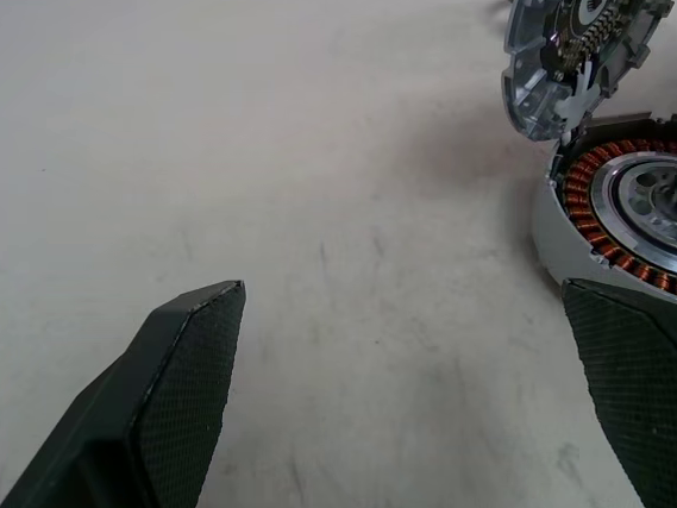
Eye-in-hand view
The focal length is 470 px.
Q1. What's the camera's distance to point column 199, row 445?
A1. 7.6 cm

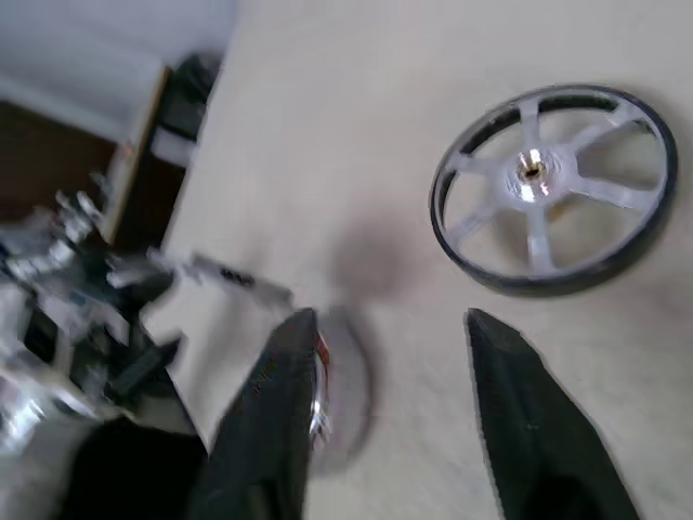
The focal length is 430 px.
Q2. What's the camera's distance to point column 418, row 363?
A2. 18.5 cm

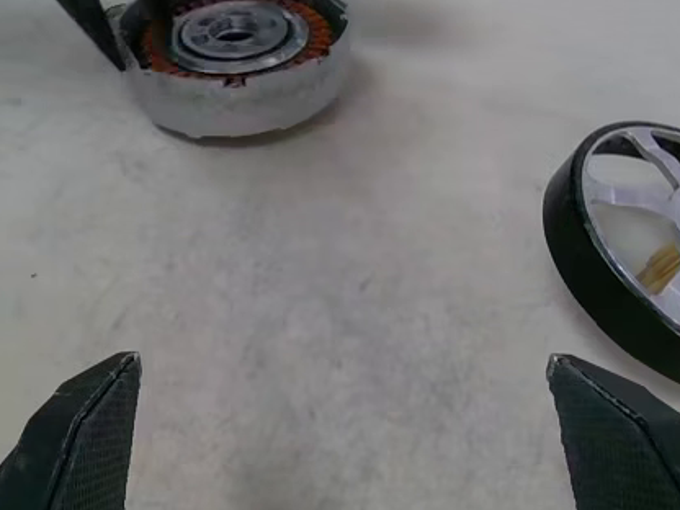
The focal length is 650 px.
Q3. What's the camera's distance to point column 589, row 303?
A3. 14.7 cm

